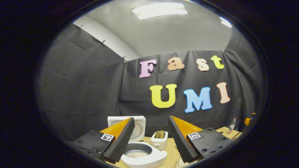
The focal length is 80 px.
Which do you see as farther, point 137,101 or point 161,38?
point 161,38

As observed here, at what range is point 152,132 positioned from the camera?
79.1cm

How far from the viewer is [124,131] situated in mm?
87

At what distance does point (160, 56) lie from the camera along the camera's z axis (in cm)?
123.0

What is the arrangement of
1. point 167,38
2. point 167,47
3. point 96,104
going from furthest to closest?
1. point 167,47
2. point 167,38
3. point 96,104

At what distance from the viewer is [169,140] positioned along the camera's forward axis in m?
0.60

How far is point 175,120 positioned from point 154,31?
8.657 feet

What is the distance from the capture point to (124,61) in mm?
1513

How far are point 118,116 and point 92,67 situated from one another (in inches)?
35.76

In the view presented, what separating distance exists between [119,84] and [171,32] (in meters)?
2.31

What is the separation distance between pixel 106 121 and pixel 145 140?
23.57 inches

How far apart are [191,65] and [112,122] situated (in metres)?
1.19

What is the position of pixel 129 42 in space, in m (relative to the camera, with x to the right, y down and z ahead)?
(-0.779, -1.868, 2.329)

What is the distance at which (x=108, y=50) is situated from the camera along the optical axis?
1.04 metres

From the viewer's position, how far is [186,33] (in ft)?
5.33

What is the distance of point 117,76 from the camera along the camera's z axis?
125.7 cm

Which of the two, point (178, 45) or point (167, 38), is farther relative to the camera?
point (178, 45)

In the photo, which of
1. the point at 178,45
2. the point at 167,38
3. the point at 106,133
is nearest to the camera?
the point at 106,133

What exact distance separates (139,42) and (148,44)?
0.37 meters

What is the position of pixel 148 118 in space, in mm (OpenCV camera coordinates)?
(-16, 497, 889)

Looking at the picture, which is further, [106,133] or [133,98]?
[133,98]

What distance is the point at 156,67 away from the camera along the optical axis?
1166mm

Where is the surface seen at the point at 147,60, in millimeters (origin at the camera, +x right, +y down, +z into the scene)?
(-44, -493, 1290)
